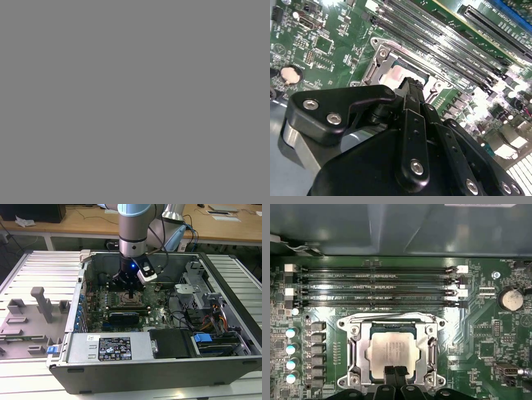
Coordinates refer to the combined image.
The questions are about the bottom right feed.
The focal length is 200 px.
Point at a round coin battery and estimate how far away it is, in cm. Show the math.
Pixel: (509, 298)
Opposite edges: (497, 298), (523, 298)
Size in the image = 523 - 497 = 26 px
Actual size ~ 2.4 cm
Depth = focal length * actual size / size in the image = 200 * 2.4 / 26 = 18.5 cm
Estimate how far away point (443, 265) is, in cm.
18.6
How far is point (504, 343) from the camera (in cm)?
19.2
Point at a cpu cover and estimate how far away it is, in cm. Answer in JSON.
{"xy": [358, 349], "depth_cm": 18.1}
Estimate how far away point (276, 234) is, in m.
0.14
